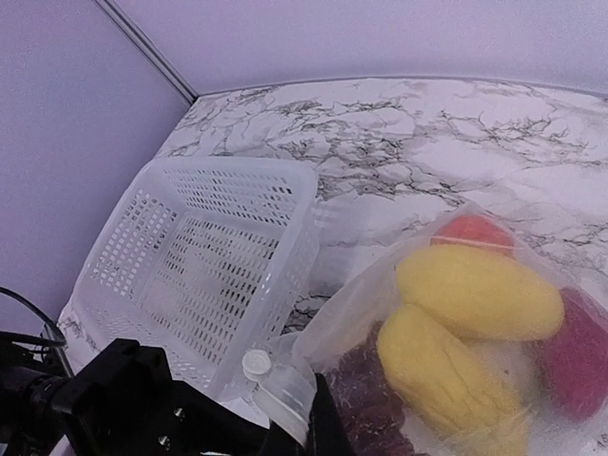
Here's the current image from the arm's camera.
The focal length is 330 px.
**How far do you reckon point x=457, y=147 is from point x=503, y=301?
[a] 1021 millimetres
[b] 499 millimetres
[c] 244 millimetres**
[c]

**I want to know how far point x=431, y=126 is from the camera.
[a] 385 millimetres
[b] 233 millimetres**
[a]

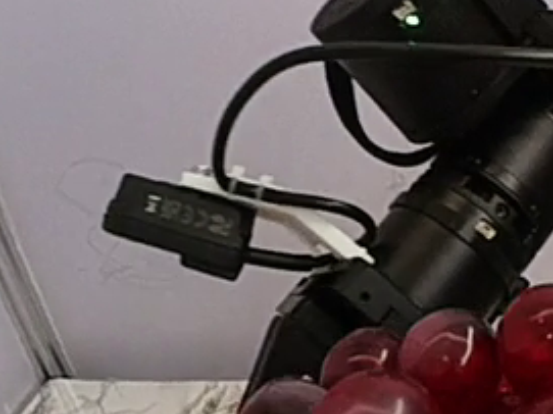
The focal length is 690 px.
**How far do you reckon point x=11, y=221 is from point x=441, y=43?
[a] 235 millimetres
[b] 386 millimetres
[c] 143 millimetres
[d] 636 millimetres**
[d]

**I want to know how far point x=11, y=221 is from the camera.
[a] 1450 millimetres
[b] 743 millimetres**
[b]

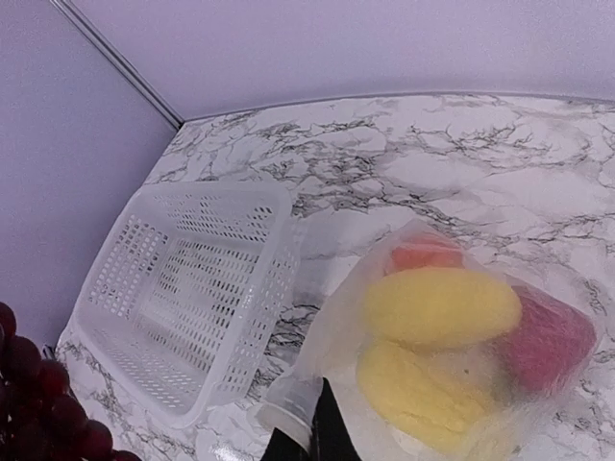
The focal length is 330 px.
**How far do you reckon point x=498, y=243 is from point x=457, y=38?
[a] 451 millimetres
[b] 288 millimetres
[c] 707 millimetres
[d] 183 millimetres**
[b]

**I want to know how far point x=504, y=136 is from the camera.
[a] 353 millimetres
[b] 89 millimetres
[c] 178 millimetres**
[a]

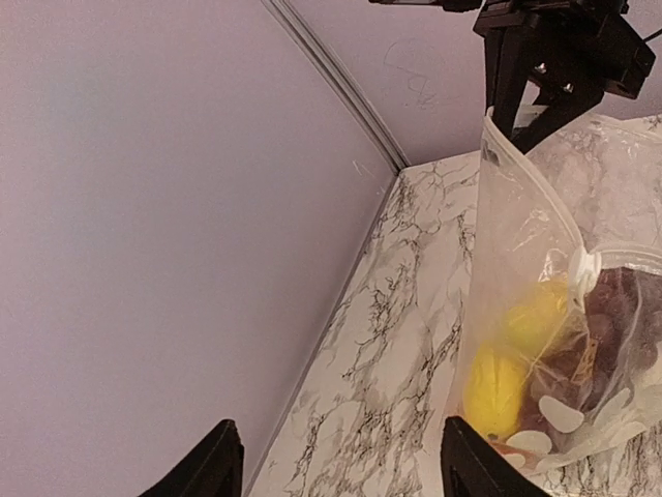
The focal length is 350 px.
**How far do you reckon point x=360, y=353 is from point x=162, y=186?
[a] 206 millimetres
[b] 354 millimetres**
[b]

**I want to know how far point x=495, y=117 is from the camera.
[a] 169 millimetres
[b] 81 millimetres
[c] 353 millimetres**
[a]

